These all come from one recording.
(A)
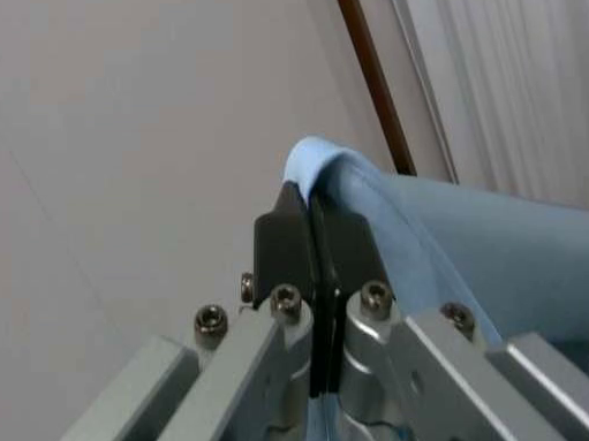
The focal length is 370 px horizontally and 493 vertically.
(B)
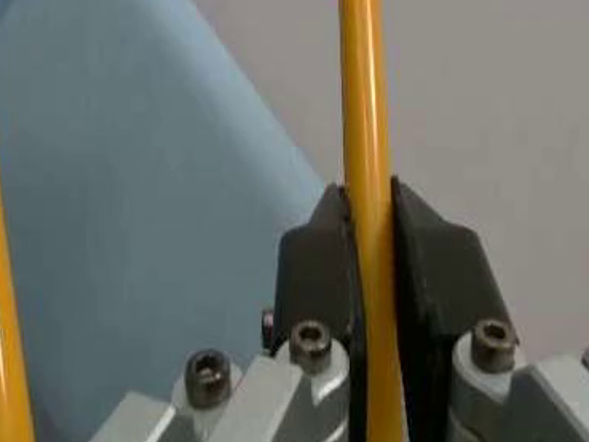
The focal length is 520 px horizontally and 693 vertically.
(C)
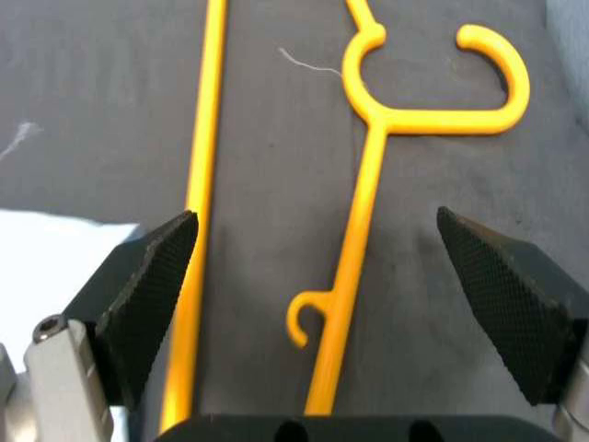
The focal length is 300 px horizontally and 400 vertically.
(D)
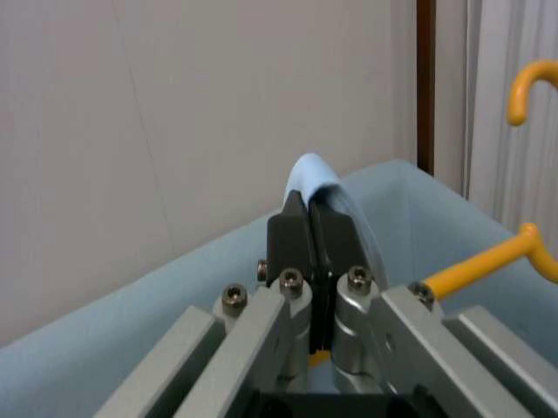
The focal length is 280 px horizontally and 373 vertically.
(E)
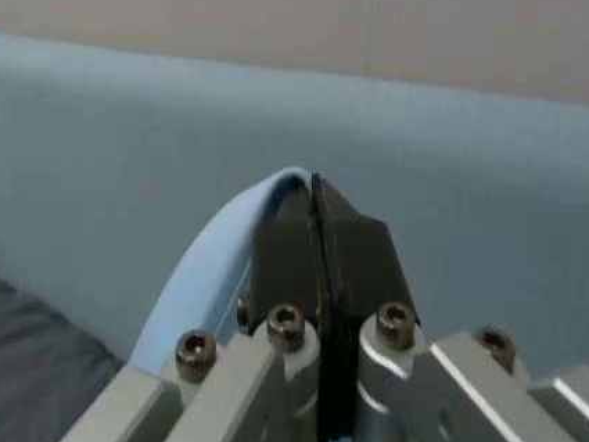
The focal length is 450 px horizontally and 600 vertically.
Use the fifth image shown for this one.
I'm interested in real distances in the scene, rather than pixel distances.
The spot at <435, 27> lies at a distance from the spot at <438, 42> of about 1.2 cm.
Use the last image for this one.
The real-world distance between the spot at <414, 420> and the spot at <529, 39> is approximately 48.8 cm.
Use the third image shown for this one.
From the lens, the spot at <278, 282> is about 16.1 cm away.
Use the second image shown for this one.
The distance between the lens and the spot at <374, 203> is 12.7 cm.
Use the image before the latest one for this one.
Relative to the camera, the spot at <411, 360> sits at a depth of 7.1 cm.
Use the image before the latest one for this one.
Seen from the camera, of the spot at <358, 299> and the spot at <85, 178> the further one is the spot at <85, 178>.
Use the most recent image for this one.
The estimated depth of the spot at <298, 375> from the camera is 8.9 cm.
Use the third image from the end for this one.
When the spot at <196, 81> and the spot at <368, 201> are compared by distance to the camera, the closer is the spot at <368, 201>.
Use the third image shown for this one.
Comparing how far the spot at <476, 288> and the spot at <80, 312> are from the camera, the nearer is the spot at <80, 312>.
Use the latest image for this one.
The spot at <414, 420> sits 8.8 cm from the camera.
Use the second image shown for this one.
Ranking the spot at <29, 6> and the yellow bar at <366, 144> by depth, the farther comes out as the spot at <29, 6>.
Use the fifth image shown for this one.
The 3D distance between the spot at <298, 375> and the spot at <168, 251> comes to 60.2 cm.
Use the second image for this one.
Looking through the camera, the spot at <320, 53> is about 70.1 cm away.
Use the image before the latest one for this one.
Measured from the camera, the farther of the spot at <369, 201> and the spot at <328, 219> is the spot at <369, 201>.
